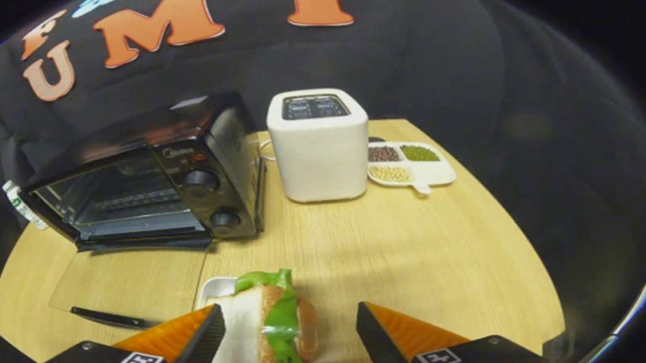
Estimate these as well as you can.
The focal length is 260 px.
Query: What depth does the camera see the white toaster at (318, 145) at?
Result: 0.30 m
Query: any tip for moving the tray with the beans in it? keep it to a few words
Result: keep it level so nothing spills
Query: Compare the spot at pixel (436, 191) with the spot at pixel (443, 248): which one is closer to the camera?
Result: the spot at pixel (443, 248)
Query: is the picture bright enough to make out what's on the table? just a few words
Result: yes, it's well lit
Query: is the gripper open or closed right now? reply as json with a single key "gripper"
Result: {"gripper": "open"}
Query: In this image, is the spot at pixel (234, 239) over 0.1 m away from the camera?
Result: yes
